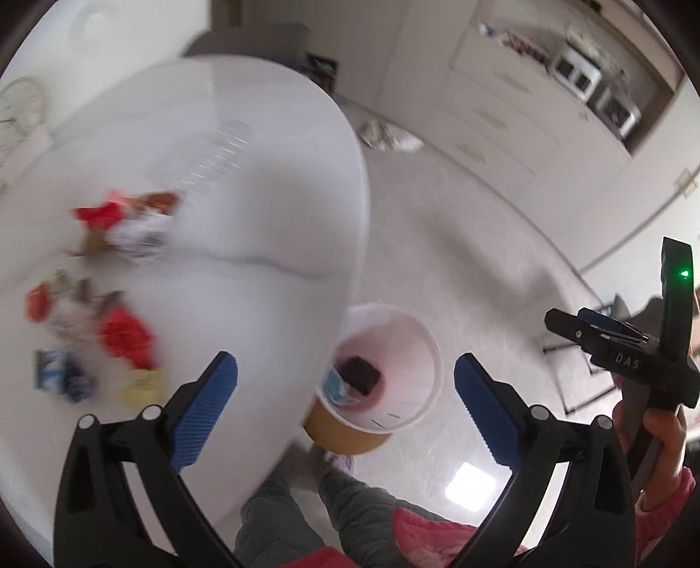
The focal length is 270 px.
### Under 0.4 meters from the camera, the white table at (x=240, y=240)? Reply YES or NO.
YES.

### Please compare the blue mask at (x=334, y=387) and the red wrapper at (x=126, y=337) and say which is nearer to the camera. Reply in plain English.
Depth-wise, of the blue mask at (x=334, y=387) and the red wrapper at (x=126, y=337), the nearer is the red wrapper.

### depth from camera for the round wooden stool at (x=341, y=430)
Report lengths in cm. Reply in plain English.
Relative to the camera, the round wooden stool at (x=341, y=430) sits at a depth of 61.3 centimeters.

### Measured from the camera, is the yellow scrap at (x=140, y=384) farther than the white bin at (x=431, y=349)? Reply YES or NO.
NO.

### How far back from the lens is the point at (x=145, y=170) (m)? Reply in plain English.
The point at (x=145, y=170) sits 0.311 meters from the camera.

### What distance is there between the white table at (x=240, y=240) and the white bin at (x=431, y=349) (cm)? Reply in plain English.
Going straight from the white table at (x=240, y=240) to the white bin at (x=431, y=349) covers 41.5 centimeters.

